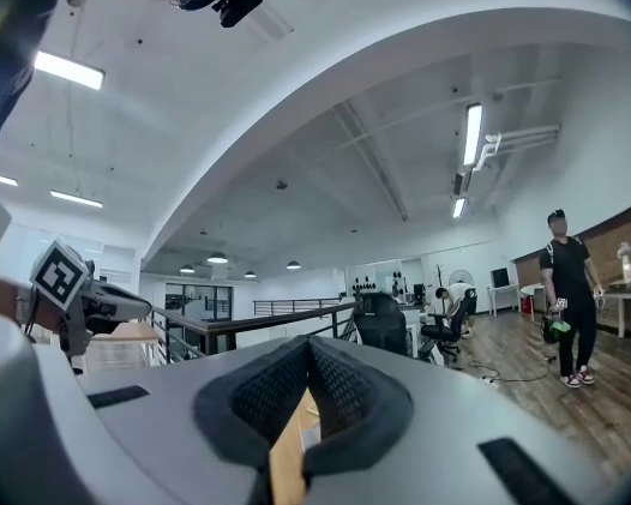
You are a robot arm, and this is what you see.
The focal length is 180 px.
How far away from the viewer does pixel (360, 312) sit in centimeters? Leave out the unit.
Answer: 149
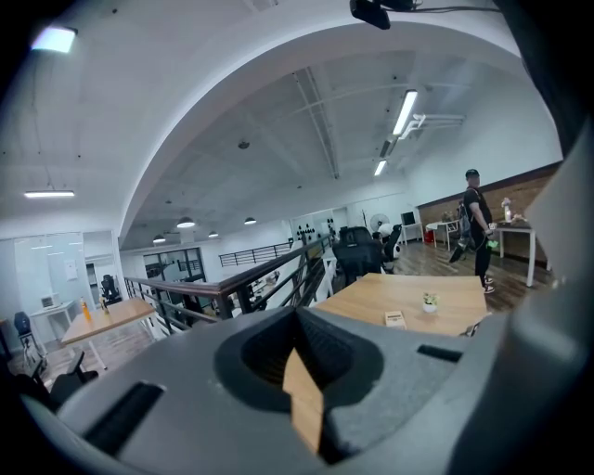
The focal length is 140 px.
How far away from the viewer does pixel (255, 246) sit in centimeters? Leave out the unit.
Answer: 537
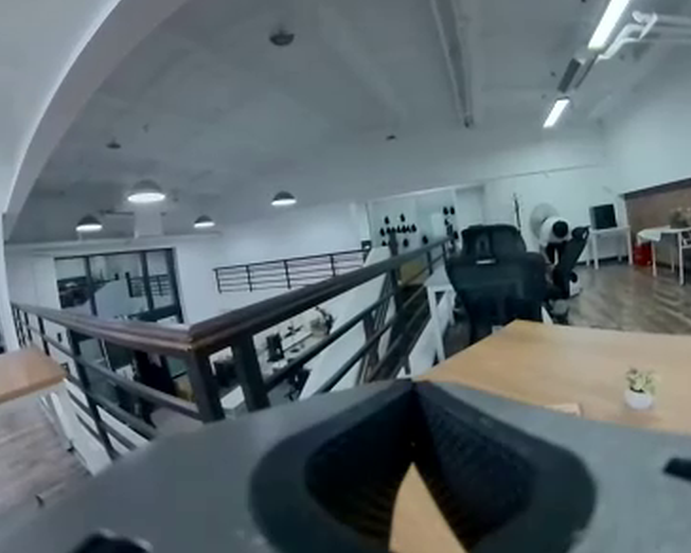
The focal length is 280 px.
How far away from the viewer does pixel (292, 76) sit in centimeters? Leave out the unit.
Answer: 325
